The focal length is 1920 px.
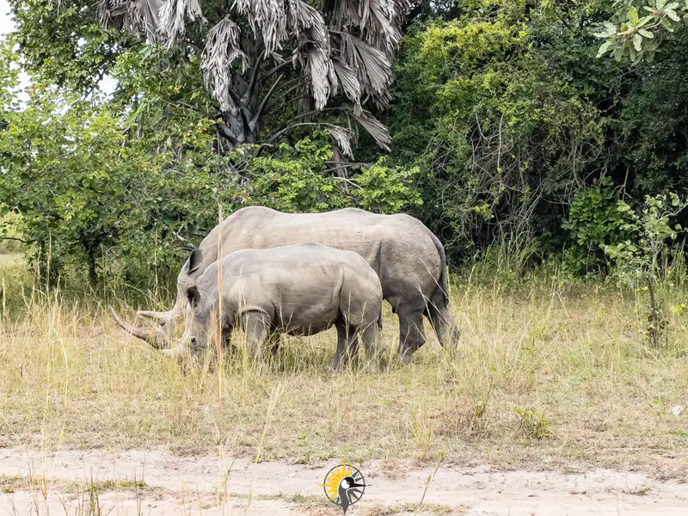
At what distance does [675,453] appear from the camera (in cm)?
1274

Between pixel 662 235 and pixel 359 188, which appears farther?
pixel 359 188

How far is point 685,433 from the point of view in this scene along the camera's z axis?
13.6 meters

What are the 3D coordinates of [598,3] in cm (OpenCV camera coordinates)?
(369, -368, 2784)

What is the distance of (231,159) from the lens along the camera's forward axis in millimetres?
31766

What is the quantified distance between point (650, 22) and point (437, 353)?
479 cm

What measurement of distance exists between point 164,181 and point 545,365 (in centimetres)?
996

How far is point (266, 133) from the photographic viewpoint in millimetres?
36562

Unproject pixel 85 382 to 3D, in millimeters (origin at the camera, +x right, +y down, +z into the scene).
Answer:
(-2258, 1086, 16812)

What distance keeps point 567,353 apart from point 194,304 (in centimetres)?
394

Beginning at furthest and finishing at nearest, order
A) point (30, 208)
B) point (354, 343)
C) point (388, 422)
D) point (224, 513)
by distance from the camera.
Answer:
point (30, 208) → point (354, 343) → point (388, 422) → point (224, 513)

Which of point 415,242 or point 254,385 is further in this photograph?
point 415,242

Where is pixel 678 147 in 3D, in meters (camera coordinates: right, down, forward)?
(5.11, -1.69, 29.36)

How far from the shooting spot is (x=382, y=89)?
32.7 m

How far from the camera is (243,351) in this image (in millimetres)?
16875

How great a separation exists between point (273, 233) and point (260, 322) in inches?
136

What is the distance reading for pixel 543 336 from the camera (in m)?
21.0

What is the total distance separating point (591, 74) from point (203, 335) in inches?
600

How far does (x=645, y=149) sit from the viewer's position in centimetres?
2908

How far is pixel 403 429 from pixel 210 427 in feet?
4.61

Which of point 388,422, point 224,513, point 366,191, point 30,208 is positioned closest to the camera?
point 224,513

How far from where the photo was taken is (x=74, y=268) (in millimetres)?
29484

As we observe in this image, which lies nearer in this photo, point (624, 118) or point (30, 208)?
point (30, 208)
